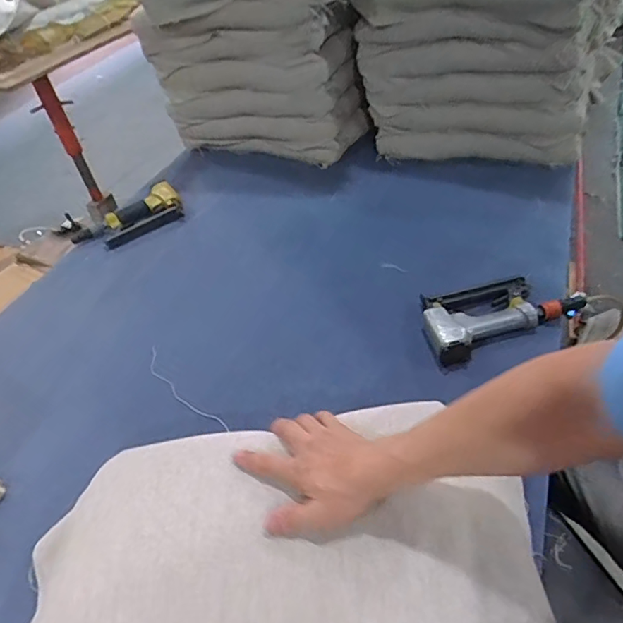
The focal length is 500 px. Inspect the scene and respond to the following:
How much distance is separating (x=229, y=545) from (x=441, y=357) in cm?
40.2

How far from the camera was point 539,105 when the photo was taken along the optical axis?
1.009 meters

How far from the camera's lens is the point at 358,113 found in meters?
1.196

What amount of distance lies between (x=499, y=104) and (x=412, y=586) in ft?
3.118

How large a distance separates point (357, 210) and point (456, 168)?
0.248 meters

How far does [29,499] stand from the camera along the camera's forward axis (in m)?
0.691

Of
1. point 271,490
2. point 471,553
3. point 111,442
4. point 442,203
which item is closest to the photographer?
point 471,553

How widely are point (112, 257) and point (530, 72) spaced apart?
3.071 feet

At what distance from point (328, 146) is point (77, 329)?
27.57 inches

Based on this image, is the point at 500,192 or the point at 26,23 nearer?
the point at 500,192

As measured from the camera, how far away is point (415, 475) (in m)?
0.495

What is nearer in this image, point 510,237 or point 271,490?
point 271,490

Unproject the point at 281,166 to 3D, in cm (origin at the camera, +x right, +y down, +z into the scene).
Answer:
(-7.7, -37.5, 128.2)

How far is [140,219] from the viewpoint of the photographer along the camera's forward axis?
1166 millimetres

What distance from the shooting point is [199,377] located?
820 mm

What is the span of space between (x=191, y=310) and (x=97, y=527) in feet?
1.459

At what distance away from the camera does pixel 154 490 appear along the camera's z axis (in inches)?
23.55

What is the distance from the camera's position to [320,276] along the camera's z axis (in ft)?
3.273

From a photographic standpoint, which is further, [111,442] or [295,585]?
[111,442]

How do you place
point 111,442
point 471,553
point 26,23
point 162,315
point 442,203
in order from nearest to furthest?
point 471,553, point 111,442, point 162,315, point 442,203, point 26,23

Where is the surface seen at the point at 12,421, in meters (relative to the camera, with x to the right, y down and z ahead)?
(-0.460, 0.168, 0.789)

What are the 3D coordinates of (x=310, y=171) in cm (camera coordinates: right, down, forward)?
(-0.1, -35.3, 125.4)

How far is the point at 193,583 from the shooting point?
0.526m
